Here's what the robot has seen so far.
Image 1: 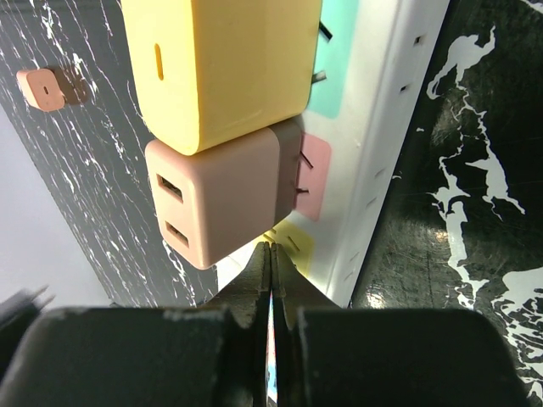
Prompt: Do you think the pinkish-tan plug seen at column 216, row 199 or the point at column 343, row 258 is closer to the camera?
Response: The pinkish-tan plug seen at column 216, row 199

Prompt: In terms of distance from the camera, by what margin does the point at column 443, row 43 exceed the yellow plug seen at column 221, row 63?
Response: 2.5 cm

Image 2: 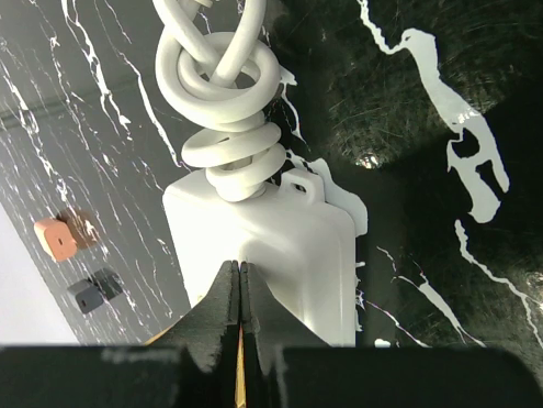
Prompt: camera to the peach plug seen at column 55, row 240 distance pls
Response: 46.1 cm

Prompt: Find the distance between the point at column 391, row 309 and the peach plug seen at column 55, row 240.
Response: 41.8 cm

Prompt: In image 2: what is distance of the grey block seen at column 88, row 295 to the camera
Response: 48.2 cm

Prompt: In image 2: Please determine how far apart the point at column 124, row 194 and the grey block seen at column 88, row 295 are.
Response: 24.4 cm

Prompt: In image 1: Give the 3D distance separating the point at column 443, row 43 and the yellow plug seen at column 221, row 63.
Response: 6.9 cm

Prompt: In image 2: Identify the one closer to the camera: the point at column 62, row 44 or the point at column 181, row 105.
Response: The point at column 181, row 105

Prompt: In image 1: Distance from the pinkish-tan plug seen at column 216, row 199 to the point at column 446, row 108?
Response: 7.8 cm

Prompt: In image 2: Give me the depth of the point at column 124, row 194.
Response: 29.5 cm

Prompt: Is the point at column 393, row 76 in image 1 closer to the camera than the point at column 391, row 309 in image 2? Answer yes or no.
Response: Yes

